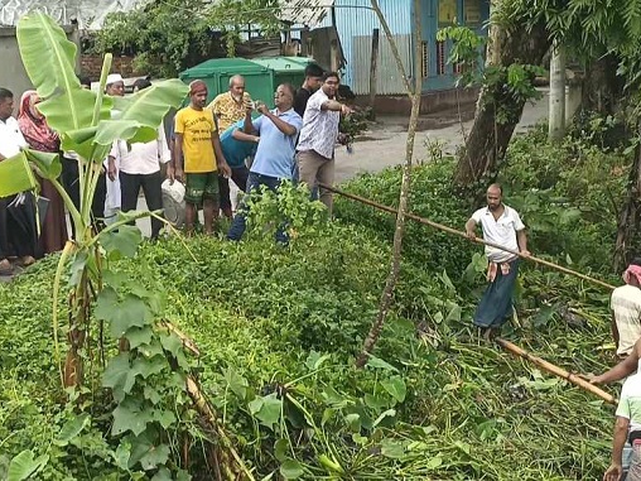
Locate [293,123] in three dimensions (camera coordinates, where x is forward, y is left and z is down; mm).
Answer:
(9131, 234, -1015)

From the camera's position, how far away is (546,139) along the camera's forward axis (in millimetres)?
15808

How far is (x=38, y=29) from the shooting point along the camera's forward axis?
18.8 ft

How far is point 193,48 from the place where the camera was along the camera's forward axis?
59.8 ft

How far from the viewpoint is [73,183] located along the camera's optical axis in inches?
354

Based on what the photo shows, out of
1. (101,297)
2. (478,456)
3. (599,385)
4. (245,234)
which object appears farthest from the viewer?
(245,234)

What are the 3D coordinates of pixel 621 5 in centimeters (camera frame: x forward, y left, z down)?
(780, -224, -174)

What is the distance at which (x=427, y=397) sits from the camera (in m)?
6.98

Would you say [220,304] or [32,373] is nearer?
[32,373]

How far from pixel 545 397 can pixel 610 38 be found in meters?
2.87

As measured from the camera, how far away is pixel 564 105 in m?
15.6

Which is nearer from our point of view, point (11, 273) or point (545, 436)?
point (545, 436)

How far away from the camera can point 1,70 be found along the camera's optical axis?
12900mm

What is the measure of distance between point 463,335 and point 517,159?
4528mm

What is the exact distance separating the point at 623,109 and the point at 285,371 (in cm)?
1009

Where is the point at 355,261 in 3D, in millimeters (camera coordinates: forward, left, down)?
(8301, -273, 169)

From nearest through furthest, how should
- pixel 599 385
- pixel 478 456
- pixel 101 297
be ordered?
pixel 101 297
pixel 478 456
pixel 599 385

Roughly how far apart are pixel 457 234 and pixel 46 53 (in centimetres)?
404

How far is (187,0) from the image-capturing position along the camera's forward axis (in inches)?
610

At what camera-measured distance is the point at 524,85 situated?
10.3m

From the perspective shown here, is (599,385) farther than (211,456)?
Yes

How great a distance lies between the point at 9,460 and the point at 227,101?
577 cm

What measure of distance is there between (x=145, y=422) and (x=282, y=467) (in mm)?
842
